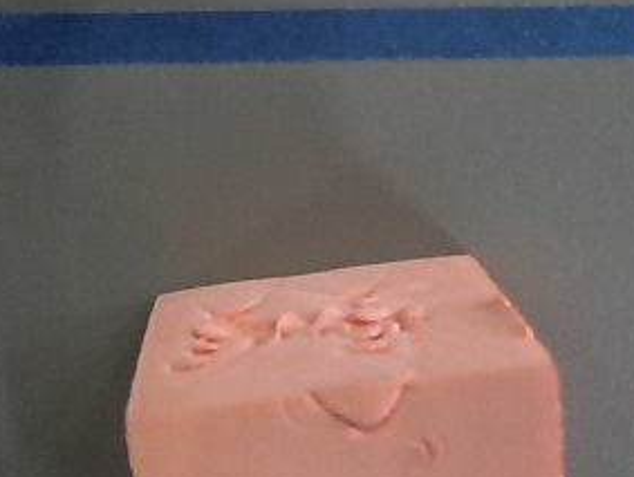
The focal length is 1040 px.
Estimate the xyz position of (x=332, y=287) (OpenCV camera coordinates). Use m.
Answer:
(0.003, 0.009, 0.192)

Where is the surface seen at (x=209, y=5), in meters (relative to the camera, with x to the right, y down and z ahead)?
(-0.020, -0.043, 0.189)

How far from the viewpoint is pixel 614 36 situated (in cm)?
19.5

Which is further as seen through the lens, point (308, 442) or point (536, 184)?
point (536, 184)

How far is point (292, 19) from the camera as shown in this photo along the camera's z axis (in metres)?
0.190

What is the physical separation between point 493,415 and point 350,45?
0.077 m

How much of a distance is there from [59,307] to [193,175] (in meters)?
0.036

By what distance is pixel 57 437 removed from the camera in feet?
0.677

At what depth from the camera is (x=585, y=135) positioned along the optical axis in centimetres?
19.9

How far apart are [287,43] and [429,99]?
0.029 meters

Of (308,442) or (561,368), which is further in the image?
(561,368)

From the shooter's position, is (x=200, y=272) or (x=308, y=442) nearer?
(x=308, y=442)

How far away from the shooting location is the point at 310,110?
0.638ft

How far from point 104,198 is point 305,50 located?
47 millimetres

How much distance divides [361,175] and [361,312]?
33 millimetres

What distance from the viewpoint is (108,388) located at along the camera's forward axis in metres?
0.205

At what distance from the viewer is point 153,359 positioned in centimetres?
16.7

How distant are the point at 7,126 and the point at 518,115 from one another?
9.6 cm

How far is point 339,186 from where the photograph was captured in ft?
0.651

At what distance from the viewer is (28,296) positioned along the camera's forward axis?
0.199 m

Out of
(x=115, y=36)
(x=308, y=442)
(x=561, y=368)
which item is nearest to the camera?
(x=308, y=442)

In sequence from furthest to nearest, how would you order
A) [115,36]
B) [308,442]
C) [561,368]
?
[561,368] → [115,36] → [308,442]

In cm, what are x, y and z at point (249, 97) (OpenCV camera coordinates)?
(-1.3, -2.6, 19.3)
